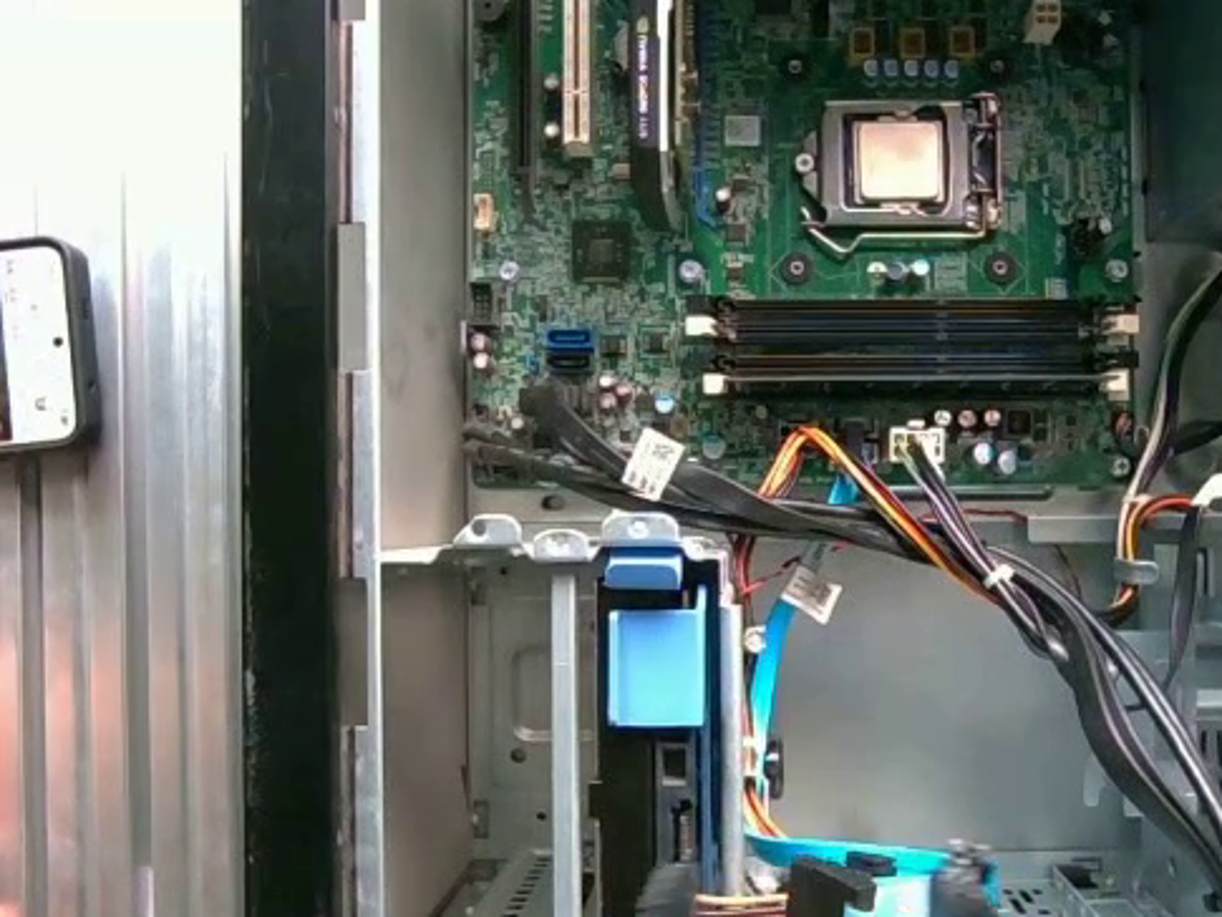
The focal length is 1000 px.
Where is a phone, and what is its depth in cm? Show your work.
Location: (26, 389)
Opposite edges: (7, 243), (26, 449)
Apparent size = √((26 − 7)² + (449 − 243)²) = 207 px
Actual size ≈ 7.7 cm
Depth = focal length × actual size ÷ apparent size = 1000 × 7.7 ÷ 207 = 37.2 cm
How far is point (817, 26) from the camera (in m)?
0.362
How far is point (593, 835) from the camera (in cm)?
22.9
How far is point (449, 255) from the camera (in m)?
0.350
